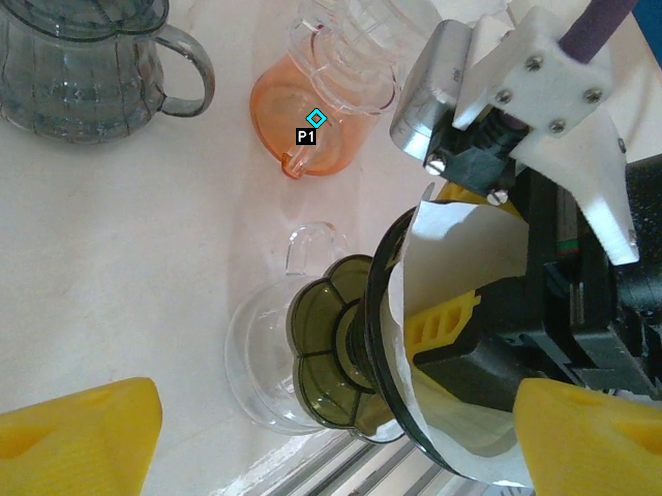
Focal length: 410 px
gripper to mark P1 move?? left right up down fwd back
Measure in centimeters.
left 1.4 centimeters; up 3.1 centimeters; forward 22.3 centimeters
